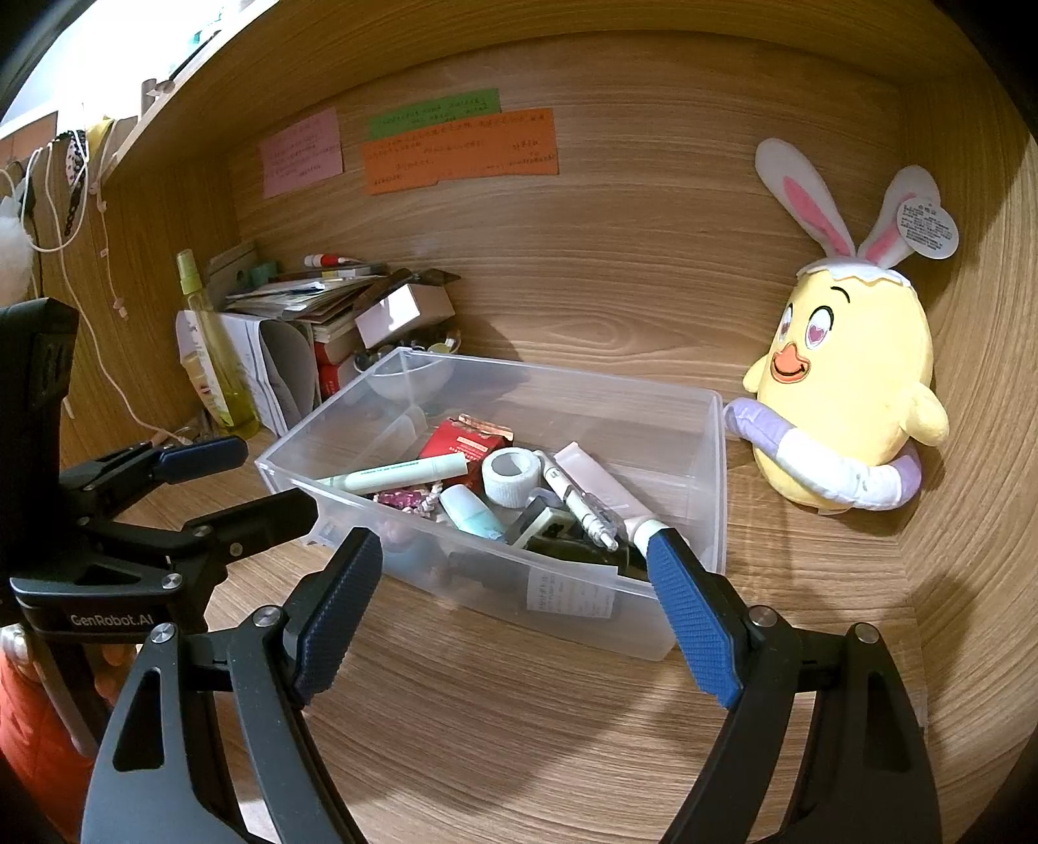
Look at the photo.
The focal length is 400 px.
Q: Tell me how wide the white tape roll is.
A: It measures about 37 millimeters.
Q: Compute the depth of the white pen near (564,487) in camera coordinates.
A: Looks like 240 millimeters.
